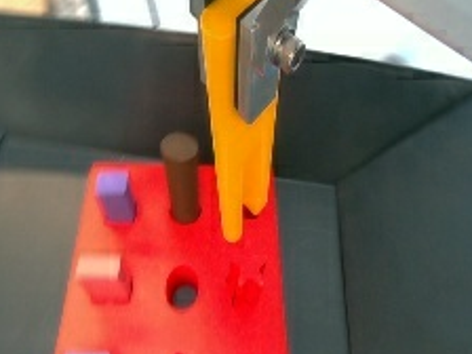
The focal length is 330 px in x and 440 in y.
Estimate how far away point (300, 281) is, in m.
0.411
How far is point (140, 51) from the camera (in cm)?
40.0
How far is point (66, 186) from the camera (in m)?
0.453
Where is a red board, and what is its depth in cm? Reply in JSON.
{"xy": [237, 319], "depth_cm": 34.0}
